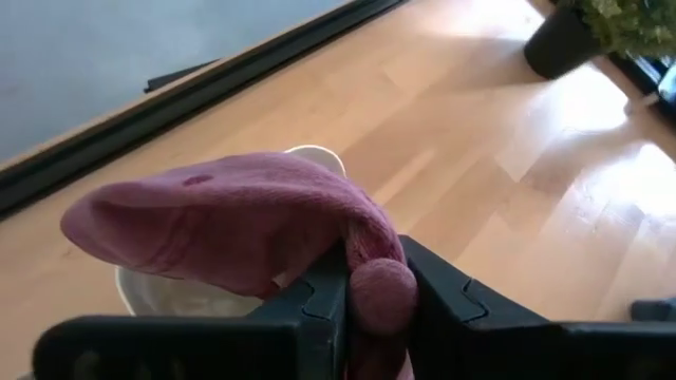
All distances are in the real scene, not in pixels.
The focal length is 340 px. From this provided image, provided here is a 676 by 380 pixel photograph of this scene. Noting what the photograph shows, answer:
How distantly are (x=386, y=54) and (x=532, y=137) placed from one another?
0.205 meters

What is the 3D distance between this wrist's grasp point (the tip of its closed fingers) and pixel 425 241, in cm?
22.0

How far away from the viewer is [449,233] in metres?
0.328

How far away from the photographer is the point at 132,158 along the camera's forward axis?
0.268 m

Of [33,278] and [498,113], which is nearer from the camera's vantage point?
[33,278]

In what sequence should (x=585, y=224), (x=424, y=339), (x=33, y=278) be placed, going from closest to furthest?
(x=424, y=339) < (x=33, y=278) < (x=585, y=224)

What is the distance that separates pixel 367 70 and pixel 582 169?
29.4 centimetres

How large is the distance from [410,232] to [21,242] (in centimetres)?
29.2

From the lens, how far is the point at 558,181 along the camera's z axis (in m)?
0.399

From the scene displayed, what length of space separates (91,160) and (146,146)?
39 millimetres

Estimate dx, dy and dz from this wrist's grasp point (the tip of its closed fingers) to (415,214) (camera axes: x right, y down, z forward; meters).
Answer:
(0.061, 0.001, 0.215)

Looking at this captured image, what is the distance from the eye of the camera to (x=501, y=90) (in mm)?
426

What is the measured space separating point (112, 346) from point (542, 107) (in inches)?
20.08

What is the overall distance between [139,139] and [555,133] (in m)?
0.459

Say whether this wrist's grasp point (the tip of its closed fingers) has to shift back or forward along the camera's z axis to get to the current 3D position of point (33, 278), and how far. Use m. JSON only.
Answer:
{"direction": "forward", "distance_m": 0.112}

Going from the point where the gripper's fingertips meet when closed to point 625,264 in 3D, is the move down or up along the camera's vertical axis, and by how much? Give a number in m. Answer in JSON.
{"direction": "down", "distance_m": 0.061}

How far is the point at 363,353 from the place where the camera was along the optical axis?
8.1 centimetres

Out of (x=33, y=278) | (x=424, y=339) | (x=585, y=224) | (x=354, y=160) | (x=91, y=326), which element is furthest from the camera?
(x=585, y=224)

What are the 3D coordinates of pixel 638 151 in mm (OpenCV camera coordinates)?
(411, -59, 468)

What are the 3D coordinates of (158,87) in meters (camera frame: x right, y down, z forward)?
(-0.161, -0.095, 0.300)

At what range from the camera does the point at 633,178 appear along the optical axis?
1.451 ft

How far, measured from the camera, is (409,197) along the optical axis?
0.329m

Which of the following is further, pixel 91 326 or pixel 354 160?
pixel 354 160

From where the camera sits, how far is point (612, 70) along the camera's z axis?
52.0cm

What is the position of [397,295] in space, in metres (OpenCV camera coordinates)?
(0.012, 0.022, 0.075)

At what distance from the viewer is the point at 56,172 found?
24.5cm

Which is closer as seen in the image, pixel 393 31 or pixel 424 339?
pixel 424 339
